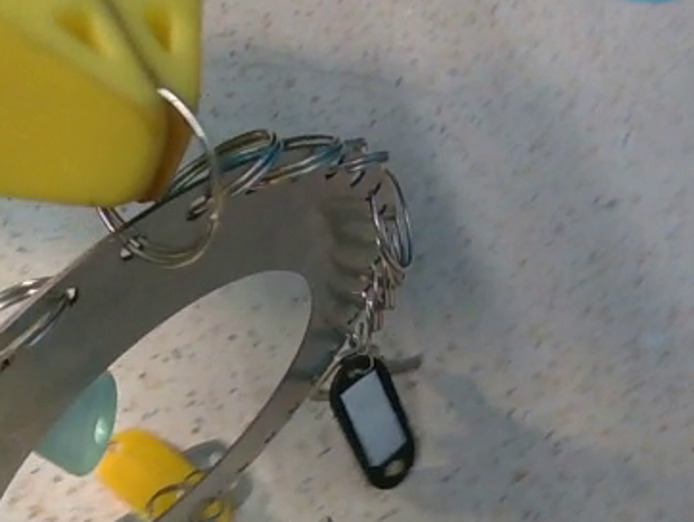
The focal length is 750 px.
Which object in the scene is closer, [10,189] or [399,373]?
[10,189]

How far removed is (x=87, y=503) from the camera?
22.5 centimetres

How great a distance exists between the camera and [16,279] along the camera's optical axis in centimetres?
26.7

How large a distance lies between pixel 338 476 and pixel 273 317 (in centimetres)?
6.3

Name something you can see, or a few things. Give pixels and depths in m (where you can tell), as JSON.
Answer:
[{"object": "keys", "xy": [374, 423], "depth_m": 0.237}, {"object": "yellow tag", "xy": [167, 480], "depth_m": 0.220}, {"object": "pale teal tag", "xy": [85, 423]}]

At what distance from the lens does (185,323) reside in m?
0.266

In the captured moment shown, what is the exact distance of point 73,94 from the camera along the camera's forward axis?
81 mm

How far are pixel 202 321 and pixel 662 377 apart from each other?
0.169m

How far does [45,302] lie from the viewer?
0.096 metres

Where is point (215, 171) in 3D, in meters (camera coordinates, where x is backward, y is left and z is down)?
(-0.106, 0.018, -0.012)

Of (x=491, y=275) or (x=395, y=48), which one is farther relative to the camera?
(x=395, y=48)

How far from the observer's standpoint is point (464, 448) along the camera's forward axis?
25.1 centimetres

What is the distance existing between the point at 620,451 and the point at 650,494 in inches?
0.66

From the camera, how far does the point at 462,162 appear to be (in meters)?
0.324

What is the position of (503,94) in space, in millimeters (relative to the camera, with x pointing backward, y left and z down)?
(-350, -71, -75)

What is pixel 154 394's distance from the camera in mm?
249

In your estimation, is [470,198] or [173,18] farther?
[470,198]

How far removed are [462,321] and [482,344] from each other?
0.011 m
